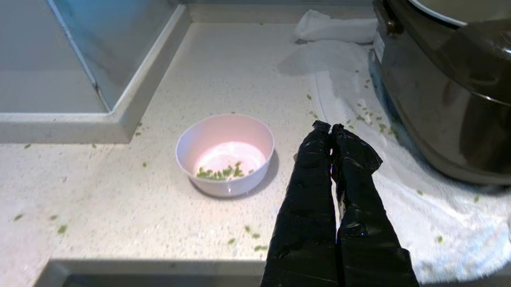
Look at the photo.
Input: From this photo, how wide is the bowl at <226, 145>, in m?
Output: 0.118 m
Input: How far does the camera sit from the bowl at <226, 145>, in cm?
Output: 43.2 cm
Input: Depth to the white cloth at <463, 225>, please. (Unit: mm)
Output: 351 mm
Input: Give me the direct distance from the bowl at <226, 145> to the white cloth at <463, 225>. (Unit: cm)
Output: 31.5 cm
